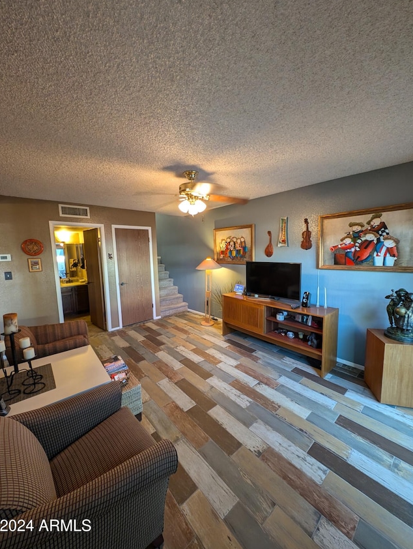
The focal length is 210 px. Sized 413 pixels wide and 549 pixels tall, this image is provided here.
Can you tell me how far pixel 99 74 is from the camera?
104 centimetres

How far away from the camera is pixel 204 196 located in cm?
248

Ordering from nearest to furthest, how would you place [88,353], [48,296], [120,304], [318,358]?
[88,353] → [318,358] → [48,296] → [120,304]

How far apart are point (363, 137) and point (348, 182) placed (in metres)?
1.04

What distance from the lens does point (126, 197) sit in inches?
132

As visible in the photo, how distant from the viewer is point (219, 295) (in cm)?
456

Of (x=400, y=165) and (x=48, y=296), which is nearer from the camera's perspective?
(x=400, y=165)

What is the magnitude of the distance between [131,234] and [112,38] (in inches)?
146

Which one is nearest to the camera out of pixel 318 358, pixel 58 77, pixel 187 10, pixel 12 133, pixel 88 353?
pixel 187 10

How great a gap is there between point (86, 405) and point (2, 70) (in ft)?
6.10

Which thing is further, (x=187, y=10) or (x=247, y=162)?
(x=247, y=162)

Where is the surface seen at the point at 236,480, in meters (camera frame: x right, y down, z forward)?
(0.20, 1.40, 1.41)

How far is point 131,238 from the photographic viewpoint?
4382mm

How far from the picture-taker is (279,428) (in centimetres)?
181

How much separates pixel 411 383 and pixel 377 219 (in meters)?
1.74

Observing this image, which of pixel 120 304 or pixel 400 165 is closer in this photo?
pixel 400 165

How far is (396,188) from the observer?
2.29 m

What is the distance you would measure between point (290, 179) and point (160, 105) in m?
1.95

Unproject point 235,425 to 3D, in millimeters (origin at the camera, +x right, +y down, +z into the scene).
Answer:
(255, 1337, 1841)

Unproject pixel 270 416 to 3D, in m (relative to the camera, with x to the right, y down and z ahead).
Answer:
(0.59, 1.32, 1.93)

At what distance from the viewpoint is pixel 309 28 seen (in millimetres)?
854

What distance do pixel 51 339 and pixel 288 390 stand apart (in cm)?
289

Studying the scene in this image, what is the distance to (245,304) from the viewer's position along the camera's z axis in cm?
336
